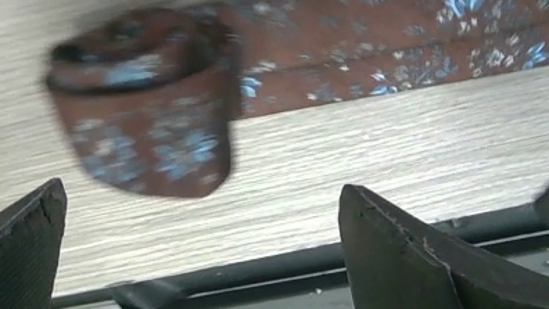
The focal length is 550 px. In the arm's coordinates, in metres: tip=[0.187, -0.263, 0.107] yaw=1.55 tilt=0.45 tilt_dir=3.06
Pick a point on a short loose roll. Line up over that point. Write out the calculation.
Short loose roll: at (143, 118)
Where the gripper would land: (206, 149)
Offset right in the image ≈ -0.019 m
Offset up in the image ≈ 0.009 m
Image right, in the arm's axes = (cos(yaw), sin(yaw)) = (cos(1.55), sin(1.55)) = (0.021, 1.000)
Image up, in the arm's axes = (-sin(yaw), cos(yaw)) = (-1.000, 0.021)
Move = offset right × image right + offset up × image up = -0.019 × (0.021, 1.000) + 0.009 × (-1.000, 0.021) = (-0.009, -0.019) m
Goal = tip + move = (0.187, -0.263) + (-0.009, -0.019) = (0.178, -0.282) m
Length of the move = √((-0.009)² + (-0.019)²) = 0.021 m
Lined up to begin with (within 0.02 m)? 0.021 ≥ 0.02, so no
